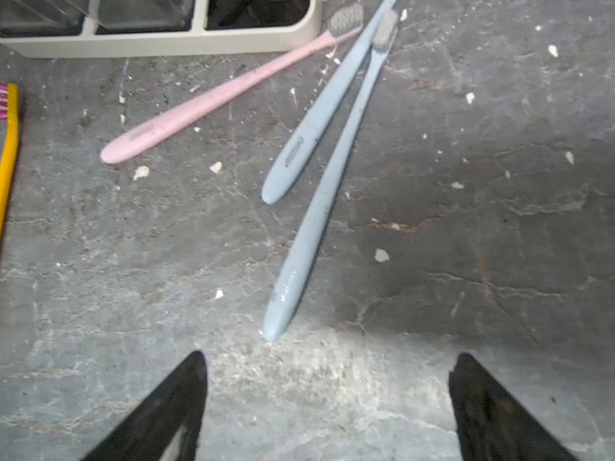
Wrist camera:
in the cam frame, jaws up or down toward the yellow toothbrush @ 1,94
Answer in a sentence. The answer is up.
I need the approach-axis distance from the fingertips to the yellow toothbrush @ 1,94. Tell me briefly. Close to 149 mm.
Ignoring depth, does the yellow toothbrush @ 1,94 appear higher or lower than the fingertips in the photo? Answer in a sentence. The yellow toothbrush @ 1,94 is higher in the photo.
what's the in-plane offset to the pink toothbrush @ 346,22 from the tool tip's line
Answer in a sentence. Move the gripper 5 mm to the right and 87 mm up.
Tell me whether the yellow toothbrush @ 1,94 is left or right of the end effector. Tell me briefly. Left for the yellow toothbrush @ 1,94.
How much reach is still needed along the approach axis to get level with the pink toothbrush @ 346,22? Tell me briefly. Close to 139 mm.
